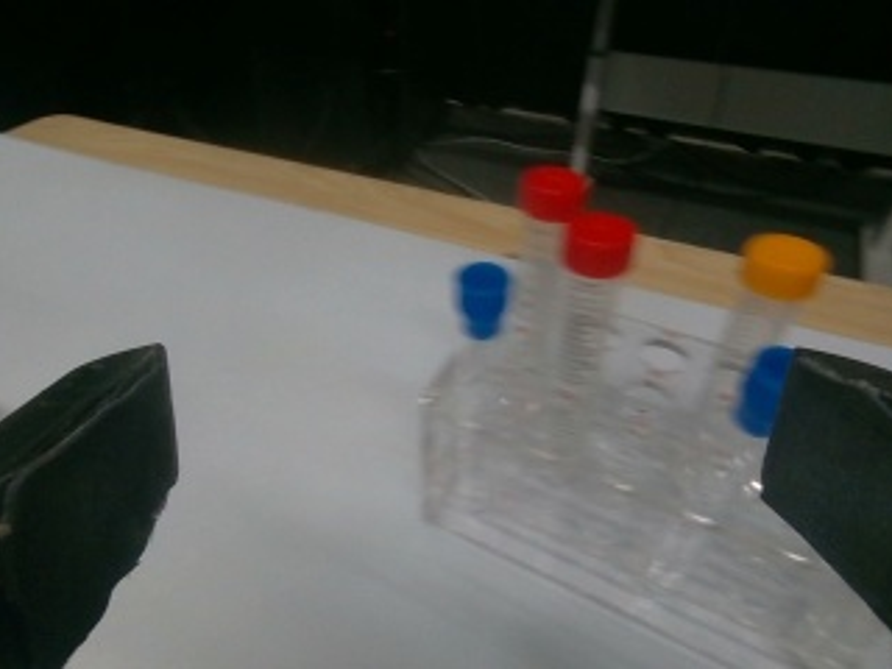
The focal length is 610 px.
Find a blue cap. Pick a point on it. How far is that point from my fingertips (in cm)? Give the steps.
Where the fingertips would meet: pixel (454, 369), depth ≈ 11.2 cm
Blue cap: pixel (483, 277), depth ≈ 17.4 cm
Ahead = object depth − fingertip depth = 17.4 − 11.2 = 6.2 cm
Right of the fingertips ≈ 1.3 cm
Down from the fingertips ≈ -2.3 cm
Straight-line distance = √(ahead² + right² + down²) = √(6.2² + 1.3² + (-2.3)²) = 6.7 cm
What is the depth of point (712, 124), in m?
1.514
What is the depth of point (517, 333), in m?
0.226
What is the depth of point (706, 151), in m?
1.931
